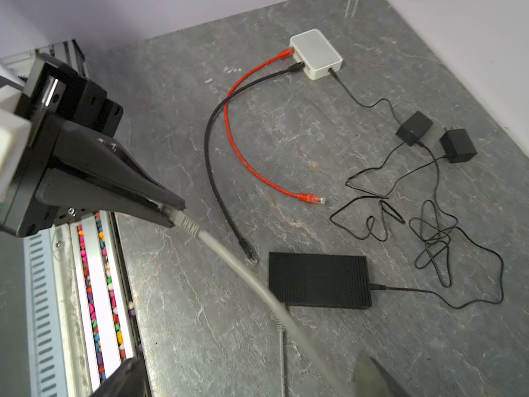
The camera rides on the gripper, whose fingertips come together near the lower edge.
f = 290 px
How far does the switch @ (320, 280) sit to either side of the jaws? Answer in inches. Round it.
About 4 inches right.
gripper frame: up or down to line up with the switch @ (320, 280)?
Move down.
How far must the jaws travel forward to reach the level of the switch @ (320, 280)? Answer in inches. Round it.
Roughly 10 inches ahead of the tips.
